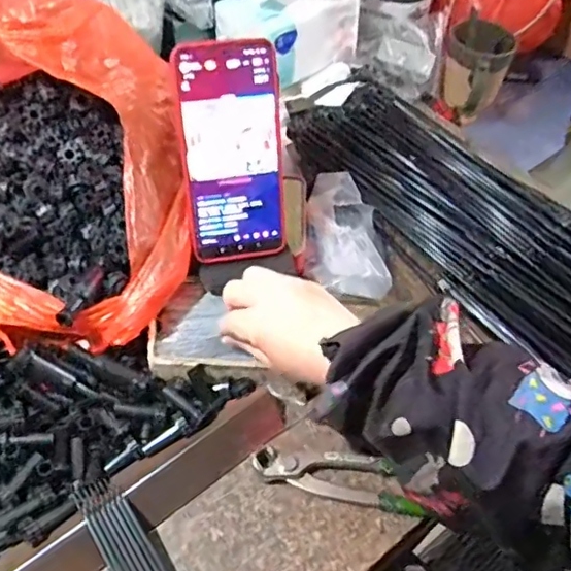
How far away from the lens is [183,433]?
42.7 centimetres

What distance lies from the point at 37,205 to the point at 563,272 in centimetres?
44.1

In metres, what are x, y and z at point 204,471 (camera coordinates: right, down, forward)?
(-0.059, 0.134, 0.420)

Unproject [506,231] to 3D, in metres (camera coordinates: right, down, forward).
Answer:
(0.198, -0.048, 0.541)

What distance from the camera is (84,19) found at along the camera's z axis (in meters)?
0.446

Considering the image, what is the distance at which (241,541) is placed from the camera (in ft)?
1.340

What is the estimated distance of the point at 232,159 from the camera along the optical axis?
1.502ft

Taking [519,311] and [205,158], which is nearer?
[205,158]

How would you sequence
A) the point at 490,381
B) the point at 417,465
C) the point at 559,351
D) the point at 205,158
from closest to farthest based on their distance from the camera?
the point at 490,381
the point at 417,465
the point at 205,158
the point at 559,351

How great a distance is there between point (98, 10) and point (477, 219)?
367 mm

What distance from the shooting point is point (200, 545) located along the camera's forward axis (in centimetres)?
40.5

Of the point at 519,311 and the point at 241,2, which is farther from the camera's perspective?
the point at 241,2

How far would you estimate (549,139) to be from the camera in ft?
2.647

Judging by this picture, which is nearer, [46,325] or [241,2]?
[46,325]

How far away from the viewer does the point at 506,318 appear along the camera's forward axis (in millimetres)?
520

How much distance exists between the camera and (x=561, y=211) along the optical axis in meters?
0.542

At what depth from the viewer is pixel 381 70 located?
0.747 meters

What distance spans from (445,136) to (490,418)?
330mm

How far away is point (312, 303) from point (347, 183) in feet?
0.602

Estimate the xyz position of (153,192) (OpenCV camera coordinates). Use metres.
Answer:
(-0.102, -0.071, 0.447)

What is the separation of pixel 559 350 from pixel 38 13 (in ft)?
1.618

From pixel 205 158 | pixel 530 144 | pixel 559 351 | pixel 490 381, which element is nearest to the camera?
pixel 490 381

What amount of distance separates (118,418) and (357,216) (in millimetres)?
289
